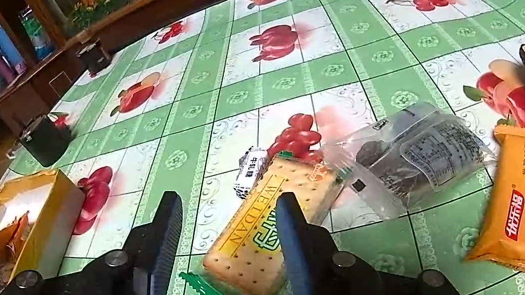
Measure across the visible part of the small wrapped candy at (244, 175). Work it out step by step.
Real size ≈ 3.5 cm
Opposite edges: (234, 191), (262, 149)
Size in the image = sqrt((262 - 234)^2 + (191 - 149)^2) = 50 px
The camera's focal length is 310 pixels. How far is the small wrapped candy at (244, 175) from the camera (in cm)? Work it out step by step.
Depth = focal length * real size / size in the image = 310 * 3.5 / 50 = 21.7 cm
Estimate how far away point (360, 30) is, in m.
0.313
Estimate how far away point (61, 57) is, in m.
1.372
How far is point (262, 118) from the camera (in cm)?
27.0
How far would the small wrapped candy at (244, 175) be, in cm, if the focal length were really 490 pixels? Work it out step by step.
Depth = focal length * real size / size in the image = 490 * 3.5 / 50 = 34.3 cm
